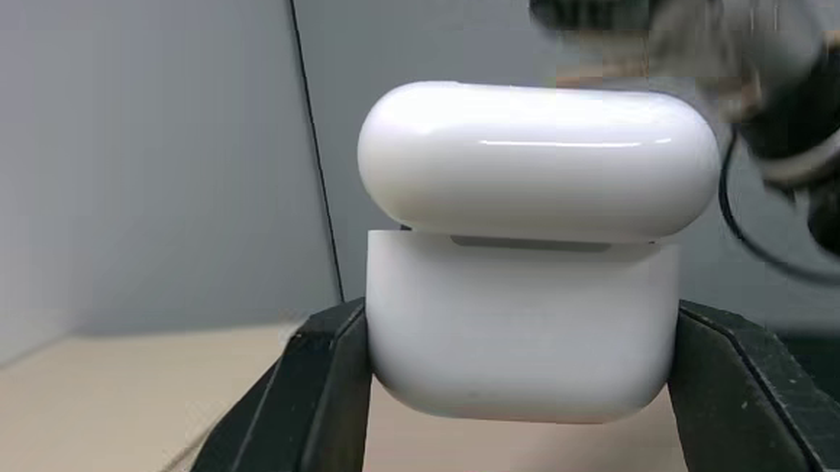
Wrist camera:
Edge to edge, how wide is the small glossy white rounded case at x=526, y=303?
Answer:
4.8 cm
